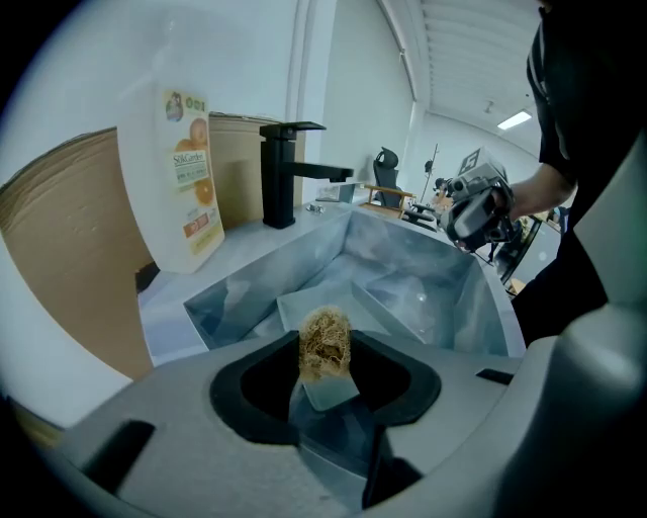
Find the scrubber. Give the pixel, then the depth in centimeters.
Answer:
(326, 344), 9.7 centimeters

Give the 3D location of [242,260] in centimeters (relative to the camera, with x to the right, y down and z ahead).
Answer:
(-10.7, 0.6, 19.0)

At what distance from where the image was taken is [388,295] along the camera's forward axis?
1.077 ft

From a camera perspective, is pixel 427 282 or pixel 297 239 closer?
pixel 297 239

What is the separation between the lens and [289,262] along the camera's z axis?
0.263 meters

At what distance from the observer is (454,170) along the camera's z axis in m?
2.576

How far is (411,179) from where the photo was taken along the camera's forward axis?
121.87 inches

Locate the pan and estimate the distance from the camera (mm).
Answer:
(389, 317), 229 mm

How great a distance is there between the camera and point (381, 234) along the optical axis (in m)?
0.391

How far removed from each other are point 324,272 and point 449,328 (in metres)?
0.317

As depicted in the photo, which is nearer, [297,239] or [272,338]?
[272,338]

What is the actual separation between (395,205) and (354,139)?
0.702m

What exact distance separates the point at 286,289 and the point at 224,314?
126 millimetres

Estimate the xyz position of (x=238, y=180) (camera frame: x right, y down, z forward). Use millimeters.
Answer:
(-162, -146, 256)

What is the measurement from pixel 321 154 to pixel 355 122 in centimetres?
46.6

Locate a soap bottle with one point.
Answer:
(182, 182)

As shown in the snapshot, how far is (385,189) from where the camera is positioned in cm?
97.4

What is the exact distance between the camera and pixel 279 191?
9.31 inches

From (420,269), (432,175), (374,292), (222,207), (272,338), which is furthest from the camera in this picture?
(432,175)

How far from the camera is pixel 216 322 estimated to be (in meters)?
0.170
